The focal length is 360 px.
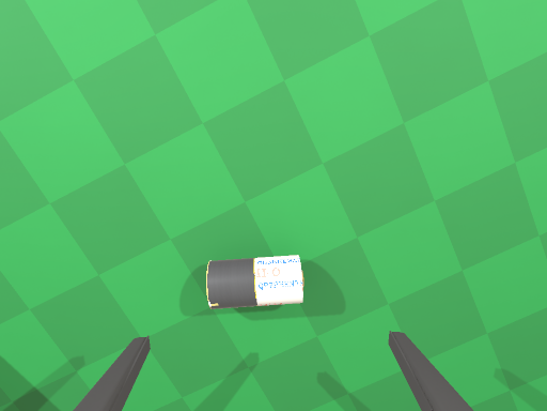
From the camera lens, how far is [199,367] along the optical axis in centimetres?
22.7

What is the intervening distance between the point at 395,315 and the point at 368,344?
0.03 m

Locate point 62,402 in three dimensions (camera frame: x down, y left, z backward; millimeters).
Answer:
(126, 134, -230)

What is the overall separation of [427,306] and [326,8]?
178mm

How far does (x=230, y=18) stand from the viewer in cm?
17.8

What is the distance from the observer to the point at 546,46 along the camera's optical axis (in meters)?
0.19

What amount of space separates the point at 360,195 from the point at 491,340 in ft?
0.43

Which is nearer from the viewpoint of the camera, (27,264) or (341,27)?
(341,27)

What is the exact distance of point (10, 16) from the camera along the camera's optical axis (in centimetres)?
17.5

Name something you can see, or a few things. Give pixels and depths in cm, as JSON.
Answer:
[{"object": "battery", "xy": [254, 282], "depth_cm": 18.6}]

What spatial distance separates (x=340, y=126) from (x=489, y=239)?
0.365 ft

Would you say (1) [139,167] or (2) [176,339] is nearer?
(1) [139,167]

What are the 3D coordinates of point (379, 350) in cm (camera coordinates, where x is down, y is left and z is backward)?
(9.1, -6.7, -22.7)

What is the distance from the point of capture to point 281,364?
228 millimetres

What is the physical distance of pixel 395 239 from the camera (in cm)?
20.9

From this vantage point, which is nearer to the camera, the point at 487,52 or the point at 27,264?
the point at 487,52

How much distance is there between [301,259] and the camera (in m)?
0.21

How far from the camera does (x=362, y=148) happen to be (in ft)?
0.64
